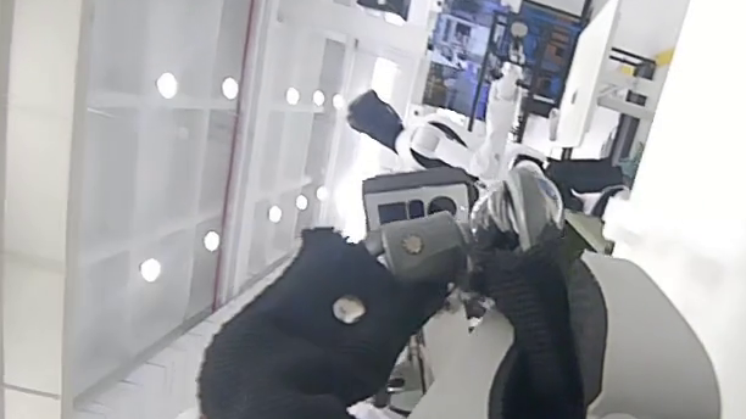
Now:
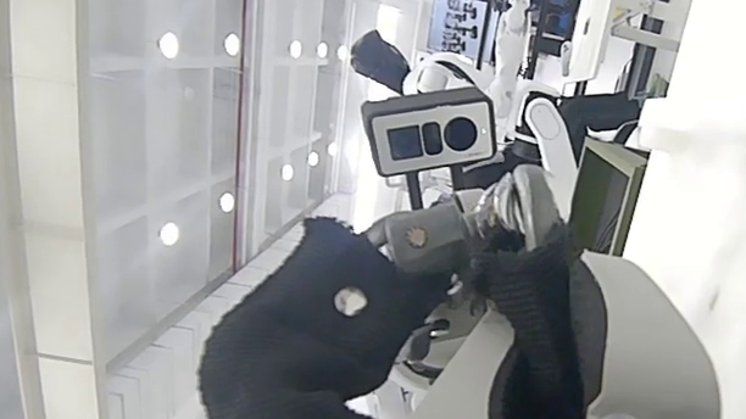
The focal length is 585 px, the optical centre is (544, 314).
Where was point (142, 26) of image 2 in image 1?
[142, 65]
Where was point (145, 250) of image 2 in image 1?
[125, 285]
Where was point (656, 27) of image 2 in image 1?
[640, 100]
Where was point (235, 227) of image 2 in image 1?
[218, 266]
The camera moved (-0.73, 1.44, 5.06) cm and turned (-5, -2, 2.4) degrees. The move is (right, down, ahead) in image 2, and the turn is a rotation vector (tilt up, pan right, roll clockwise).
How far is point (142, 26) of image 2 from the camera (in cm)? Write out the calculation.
Match in image 1: (142, 65)
Lens distortion: too large to triangulate
Depth by eye ≈ 450.3 cm
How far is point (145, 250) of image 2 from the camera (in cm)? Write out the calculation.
Match in image 1: (125, 285)
Lens distortion: too large to triangulate
Depth by eye ≈ 501.1 cm
